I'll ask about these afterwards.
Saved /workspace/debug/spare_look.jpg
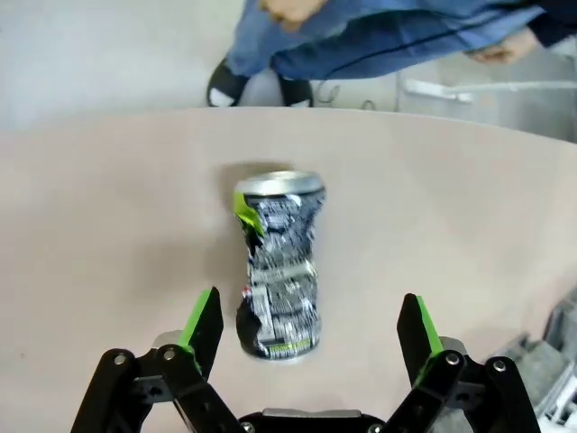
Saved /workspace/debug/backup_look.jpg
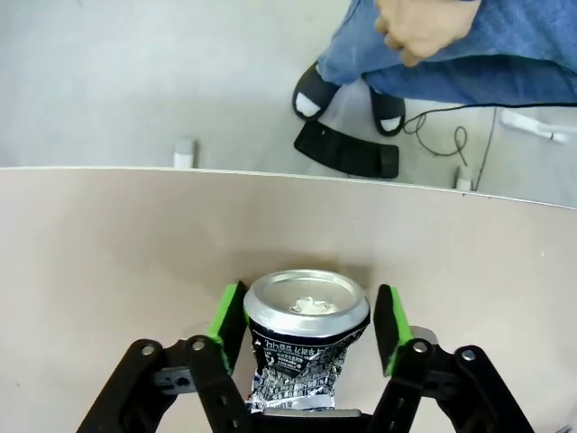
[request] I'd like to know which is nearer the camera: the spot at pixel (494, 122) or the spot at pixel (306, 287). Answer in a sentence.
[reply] The closer one is the spot at pixel (306, 287).
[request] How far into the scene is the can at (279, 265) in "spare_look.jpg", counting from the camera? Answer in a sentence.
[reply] I'd say 179 mm.
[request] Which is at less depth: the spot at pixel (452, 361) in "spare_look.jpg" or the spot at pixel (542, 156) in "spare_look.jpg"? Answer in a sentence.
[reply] Pretty sure it's the spot at pixel (452, 361) in "spare_look.jpg".
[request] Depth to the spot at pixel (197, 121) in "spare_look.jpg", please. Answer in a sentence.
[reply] The depth is 187 mm.
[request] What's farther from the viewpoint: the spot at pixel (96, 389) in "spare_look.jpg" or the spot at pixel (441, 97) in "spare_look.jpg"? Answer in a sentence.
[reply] The spot at pixel (441, 97) in "spare_look.jpg" lies farther out.
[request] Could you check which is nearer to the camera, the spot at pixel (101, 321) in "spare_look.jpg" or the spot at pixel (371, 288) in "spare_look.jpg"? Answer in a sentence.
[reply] The spot at pixel (101, 321) in "spare_look.jpg" is the nearer one.
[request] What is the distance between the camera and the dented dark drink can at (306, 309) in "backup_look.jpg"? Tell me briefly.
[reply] Maybe 119 mm.
